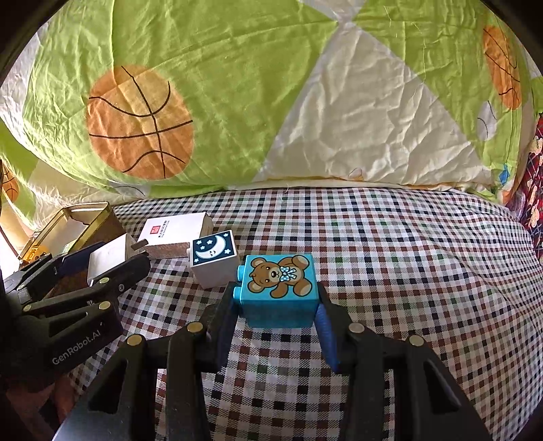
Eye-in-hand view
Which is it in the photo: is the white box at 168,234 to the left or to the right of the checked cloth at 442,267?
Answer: Left.
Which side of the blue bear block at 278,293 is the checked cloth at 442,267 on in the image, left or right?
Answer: Right.
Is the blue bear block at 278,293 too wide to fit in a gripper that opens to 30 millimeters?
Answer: Yes.
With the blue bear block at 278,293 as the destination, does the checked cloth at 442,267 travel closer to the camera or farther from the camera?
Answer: Closer.
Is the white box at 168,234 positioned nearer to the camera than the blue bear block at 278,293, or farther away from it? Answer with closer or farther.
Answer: Farther.
